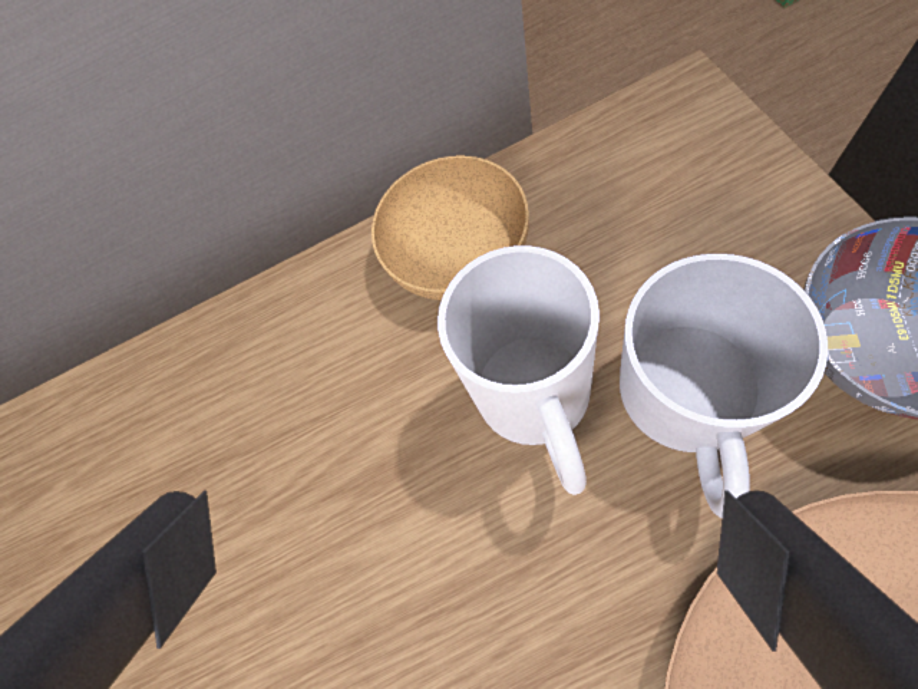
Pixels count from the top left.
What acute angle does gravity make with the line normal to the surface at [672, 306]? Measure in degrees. about 87 degrees
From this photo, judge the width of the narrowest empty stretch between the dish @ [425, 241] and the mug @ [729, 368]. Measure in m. about 0.079 metres
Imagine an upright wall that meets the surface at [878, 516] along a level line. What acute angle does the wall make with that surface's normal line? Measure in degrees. about 33 degrees
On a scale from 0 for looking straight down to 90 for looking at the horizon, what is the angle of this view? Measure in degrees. about 24 degrees
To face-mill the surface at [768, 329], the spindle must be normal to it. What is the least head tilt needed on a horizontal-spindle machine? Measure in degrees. about 3 degrees
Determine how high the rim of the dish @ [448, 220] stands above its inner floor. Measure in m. about 0.028 metres
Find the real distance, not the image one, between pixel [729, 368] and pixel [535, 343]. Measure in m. about 0.107 metres
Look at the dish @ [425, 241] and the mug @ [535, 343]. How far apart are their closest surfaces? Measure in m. about 0.027 metres
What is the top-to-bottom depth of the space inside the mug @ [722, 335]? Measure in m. about 0.071 metres
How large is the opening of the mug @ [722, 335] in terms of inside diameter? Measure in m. about 0.076 metres
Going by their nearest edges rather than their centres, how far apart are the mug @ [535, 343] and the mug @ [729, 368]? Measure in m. about 0.013 metres
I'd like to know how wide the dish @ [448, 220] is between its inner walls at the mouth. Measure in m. about 0.095 metres
